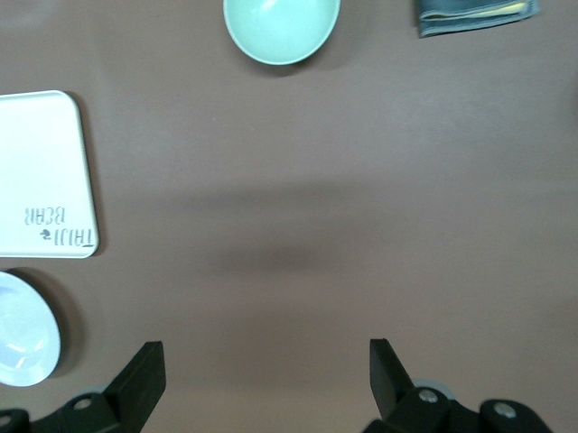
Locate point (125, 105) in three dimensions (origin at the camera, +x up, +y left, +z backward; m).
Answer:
(0.168, 0.246, -0.516)

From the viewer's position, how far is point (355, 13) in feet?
1.41

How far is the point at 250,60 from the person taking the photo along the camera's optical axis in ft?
1.53

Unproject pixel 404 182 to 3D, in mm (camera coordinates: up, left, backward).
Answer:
(46, -147, -456)

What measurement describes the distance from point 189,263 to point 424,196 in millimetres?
359

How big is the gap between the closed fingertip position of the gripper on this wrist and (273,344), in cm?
40.2

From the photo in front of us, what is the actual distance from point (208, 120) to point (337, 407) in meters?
0.47

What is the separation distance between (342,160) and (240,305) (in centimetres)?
26.9

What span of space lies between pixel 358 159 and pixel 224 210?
0.21 m

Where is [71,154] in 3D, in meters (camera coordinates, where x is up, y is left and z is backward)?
(0.100, 0.347, -0.547)

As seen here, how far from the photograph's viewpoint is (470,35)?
1.339ft

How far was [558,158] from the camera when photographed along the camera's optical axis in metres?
0.41

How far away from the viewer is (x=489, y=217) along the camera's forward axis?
443 millimetres

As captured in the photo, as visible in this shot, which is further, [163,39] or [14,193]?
[14,193]

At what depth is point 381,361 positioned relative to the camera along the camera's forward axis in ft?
0.42

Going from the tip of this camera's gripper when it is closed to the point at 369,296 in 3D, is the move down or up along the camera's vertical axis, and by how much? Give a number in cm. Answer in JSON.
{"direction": "down", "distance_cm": 5.2}

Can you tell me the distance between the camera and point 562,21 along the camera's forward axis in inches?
15.27

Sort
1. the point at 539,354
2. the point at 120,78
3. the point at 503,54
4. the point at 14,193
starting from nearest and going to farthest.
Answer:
the point at 503,54 → the point at 539,354 → the point at 120,78 → the point at 14,193

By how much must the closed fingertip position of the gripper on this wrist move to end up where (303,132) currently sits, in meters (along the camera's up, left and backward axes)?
(0.175, -0.028, -0.306)

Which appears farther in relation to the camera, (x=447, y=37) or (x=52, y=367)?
(x=52, y=367)

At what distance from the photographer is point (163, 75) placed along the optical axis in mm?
496

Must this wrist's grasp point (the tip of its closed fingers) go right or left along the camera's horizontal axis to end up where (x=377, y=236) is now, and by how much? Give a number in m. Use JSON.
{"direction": "right", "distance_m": 0.129}

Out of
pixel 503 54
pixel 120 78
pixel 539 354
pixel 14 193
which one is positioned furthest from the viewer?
pixel 14 193

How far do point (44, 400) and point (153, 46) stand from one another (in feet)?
2.25

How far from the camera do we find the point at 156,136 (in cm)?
51.6

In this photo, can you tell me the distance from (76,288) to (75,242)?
0.09 metres

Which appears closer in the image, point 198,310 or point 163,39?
point 163,39
